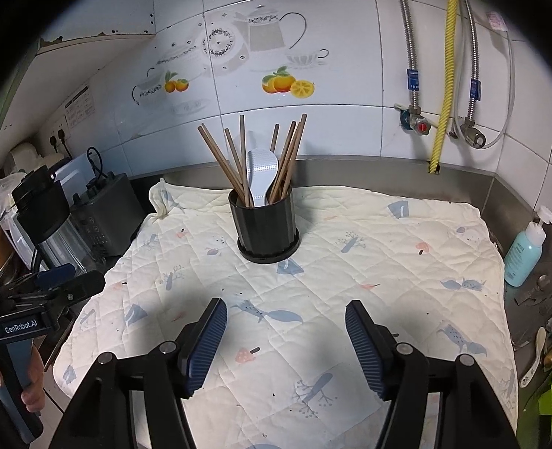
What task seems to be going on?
The grippers seem to be getting ready to handle the utensils in the black holder or the cloth beneath it.

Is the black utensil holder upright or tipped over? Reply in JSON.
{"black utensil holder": "upright"}

The spot at pixel (401, 109) closer than 79 cm to the lens? Write 1 for yes and 0 for no.
1

Which is closer to the camera if you compare the spot at pixel (253, 357) and the spot at pixel (321, 54)? Reply in plain English.
I'd say the spot at pixel (253, 357).

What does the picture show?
A black holder of wooden sticks and a white paddle stands on a pale patterned quilted cloth in a tiled kitchen, with black gripper fingers in the foreground.

Okay, how far behind the spot at pixel (377, 302) does the spot at pixel (193, 226) sit? Reply in plain English.
21 cm farther.

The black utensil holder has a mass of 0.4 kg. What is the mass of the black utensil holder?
The black utensil holder has a mass of 0.4 kg.

Depth estimate for the white rice paddle near (259, 173), please. Reply in plain English.
The camera is 38 cm from the white rice paddle near (259, 173).

